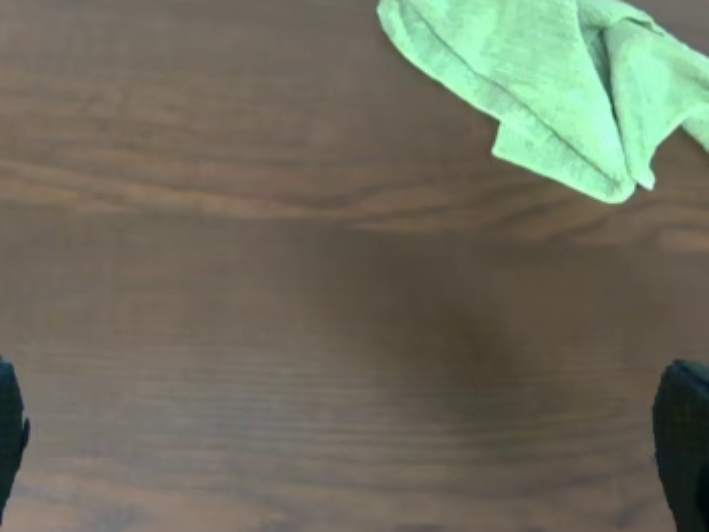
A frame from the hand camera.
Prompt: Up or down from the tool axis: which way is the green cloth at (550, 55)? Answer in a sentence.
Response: It's down.

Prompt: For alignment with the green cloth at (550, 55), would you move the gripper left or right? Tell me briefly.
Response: Right for the green cloth.

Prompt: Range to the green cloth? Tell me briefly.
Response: 49.1 cm, roughly.

